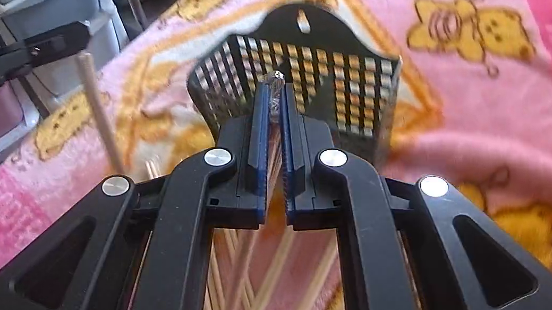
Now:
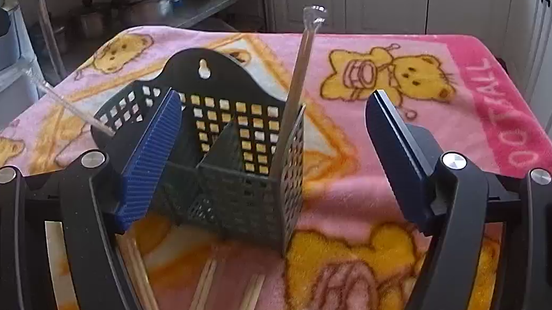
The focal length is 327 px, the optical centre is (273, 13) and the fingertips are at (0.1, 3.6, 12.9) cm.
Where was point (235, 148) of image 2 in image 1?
[330, 100]
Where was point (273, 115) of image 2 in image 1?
[370, 68]
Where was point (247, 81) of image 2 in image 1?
[345, 33]
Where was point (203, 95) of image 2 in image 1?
[300, 45]
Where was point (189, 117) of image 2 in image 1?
[285, 68]
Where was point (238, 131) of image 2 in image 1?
[333, 83]
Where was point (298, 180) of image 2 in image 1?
[388, 133]
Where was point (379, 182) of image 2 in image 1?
[463, 139]
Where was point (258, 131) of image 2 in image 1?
[354, 84]
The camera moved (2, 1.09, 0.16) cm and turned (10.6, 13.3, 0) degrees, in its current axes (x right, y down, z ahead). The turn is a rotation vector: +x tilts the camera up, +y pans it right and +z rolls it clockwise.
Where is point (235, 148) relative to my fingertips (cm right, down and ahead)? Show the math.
In image 1: (330, 100)
Lens distortion: too large to triangulate
Depth by eye ≈ 26.9 cm
Right of the camera ≈ -3.4 cm
Down from the camera ≈ 11.9 cm
From the fingertips = (right, down, depth) - fingertips = (-3.4, 11.9, 26.9) - (0.1, 3.6, 12.9) = (-3.5, 8.3, 14.0) cm
If I closed now, would that point be between the fingertips? no
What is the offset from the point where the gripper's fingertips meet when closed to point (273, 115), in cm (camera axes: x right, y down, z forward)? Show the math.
In image 1: (370, 68)
Lens distortion: too large to triangulate
Depth by eye ≈ 26.3 cm
Right of the camera ≈ 0.0 cm
Down from the camera ≈ 8.6 cm
From the fingertips = (right, down, depth) - fingertips = (0.0, 8.6, 26.3) - (0.1, 3.6, 12.9) = (-0.1, 5.0, 13.4) cm
If I closed now, would that point be between the fingertips? no
